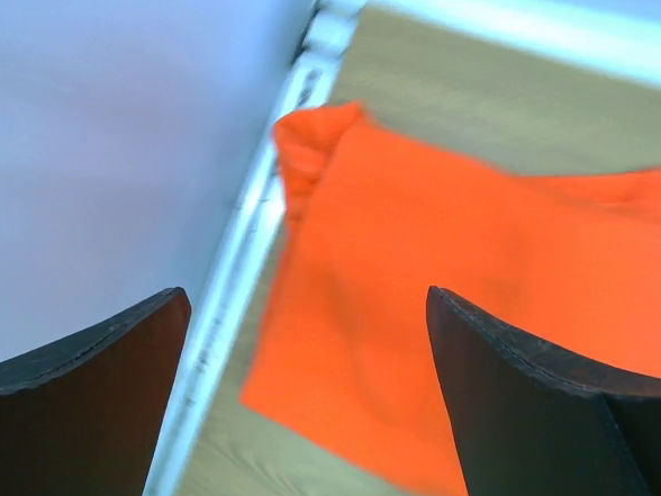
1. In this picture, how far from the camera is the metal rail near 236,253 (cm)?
32.7 cm
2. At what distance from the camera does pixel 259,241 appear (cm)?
32.2 cm
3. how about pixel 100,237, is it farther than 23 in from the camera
no
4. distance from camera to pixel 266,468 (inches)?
12.3 in
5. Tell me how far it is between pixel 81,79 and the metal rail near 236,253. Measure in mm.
160 mm
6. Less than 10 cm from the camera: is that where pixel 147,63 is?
no
